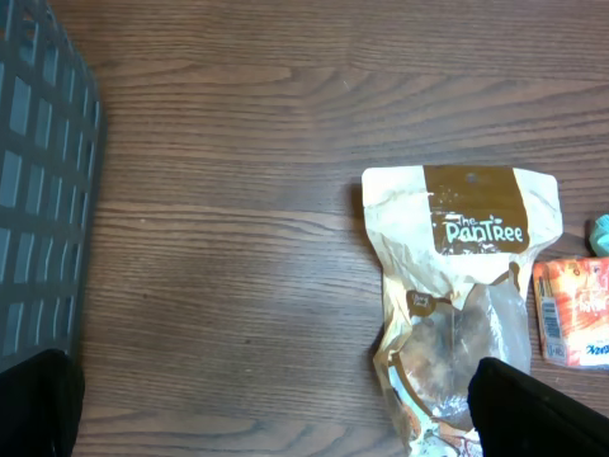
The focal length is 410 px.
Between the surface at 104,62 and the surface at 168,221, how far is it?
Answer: I'd say 150 millimetres.
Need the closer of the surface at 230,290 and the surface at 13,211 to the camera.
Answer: Going with the surface at 13,211.
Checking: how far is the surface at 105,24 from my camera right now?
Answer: That's 344 millimetres.
